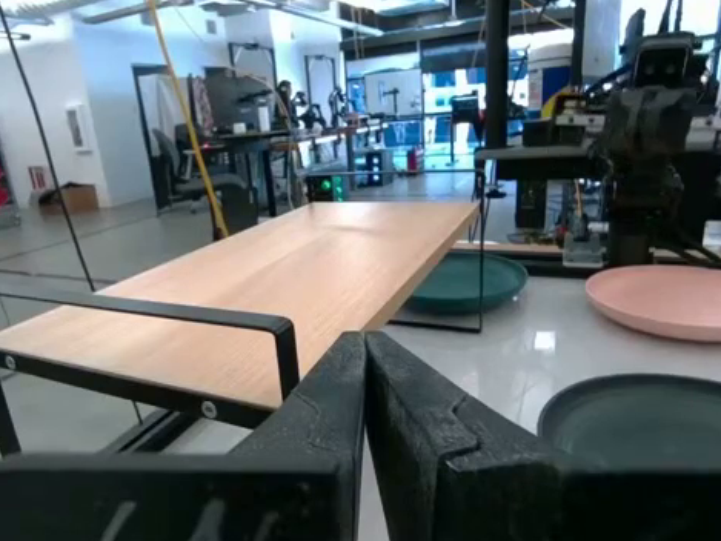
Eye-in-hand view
Relative to the camera, the point at (x=66, y=74) sits at a depth of 475 cm.
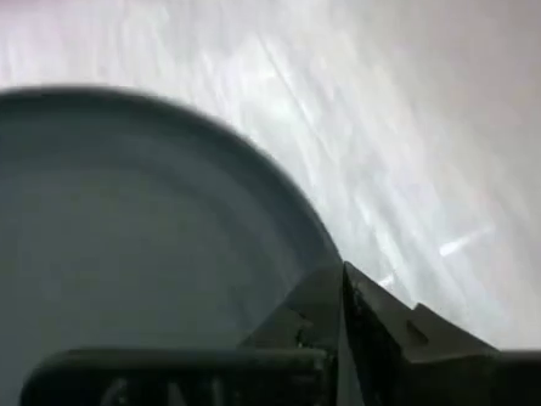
Relative to the camera, the point at (x=428, y=337) sits at a depth of 6 cm.
